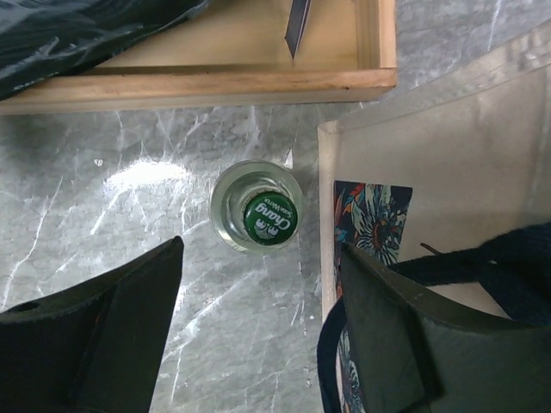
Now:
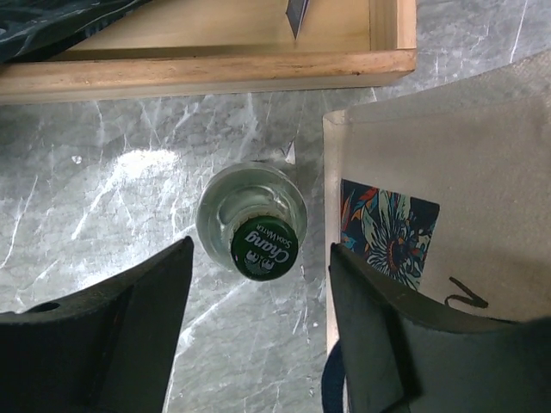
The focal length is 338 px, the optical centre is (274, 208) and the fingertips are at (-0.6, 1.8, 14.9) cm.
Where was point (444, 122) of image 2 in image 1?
[414, 121]
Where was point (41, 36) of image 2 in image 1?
[95, 51]
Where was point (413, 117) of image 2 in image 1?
[391, 119]
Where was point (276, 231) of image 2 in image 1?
[280, 203]
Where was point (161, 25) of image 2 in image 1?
[177, 46]
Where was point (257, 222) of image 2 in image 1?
[264, 196]
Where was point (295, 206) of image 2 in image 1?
[294, 193]
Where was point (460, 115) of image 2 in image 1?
[424, 114]
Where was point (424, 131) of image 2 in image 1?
[399, 129]
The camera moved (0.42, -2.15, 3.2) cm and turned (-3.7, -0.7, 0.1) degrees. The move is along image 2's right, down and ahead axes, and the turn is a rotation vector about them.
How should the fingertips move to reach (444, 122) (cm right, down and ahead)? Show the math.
In image 1: (414, 121)
Lens distortion: small
Without the rotation = (414, 121) rotated by (3.7, 0.7, -0.1) degrees = (421, 97)
Shift in y = 97 − 122 = -25 px
Pixels from centre = 97 − 208 = -111 px
Depth = (focal length × move down − pixels from centre × move ahead) ÷ shift = (338 × (-2.15) − (-111) × 3.2) ÷ (-25) = (-726.7 − (-355.2)) ÷ (-25) = -371.5 ÷ (-25) = 14.9 cm
Right of the camera = (x − centre x) × depth ÷ focal length = (444 − 274) × 14.9 ÷ 338 = 7.5 cm
Down from the camera = (y − centre y) × depth ÷ focal length = (122 − 208) × 14.9 ÷ 338 = -3.8 cm
From the fingertips = (right, down, depth) − fingertips = (7.5, -3.8, 14.9) − (-0.6, 1.8, 14.9) = (8.1, -5.6, 0.0) cm
Between the fingers? no
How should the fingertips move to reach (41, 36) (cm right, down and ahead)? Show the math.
In image 1: (95, 51)
Lens distortion: small
Without the rotation = (95, 51) rotated by (3.7, 0.7, -0.1) degrees = (94, 25)
Shift in x = 94 − 41 = 53 px
Pixels from centre = 94 − 274 = -180 px
Depth = (focal length × move right − pixels from centre × move ahead) ÷ shift = (338 × 0.42 − (-180) × 3.2) ÷ 53 = (141.96 − (-576)) ÷ 53 = 717.96 ÷ 53 = 13.5 cm
Right of the camera ≈ -9.4 cm
Down from the camera ≈ -7.0 cm
From the fingertips = (right, down, depth) − fingertips = (-9.4, -7.0, 13.5) − (-0.6, 1.8, 14.9) = (-8.8, -8.8, -1.4) cm
Between the fingers? no
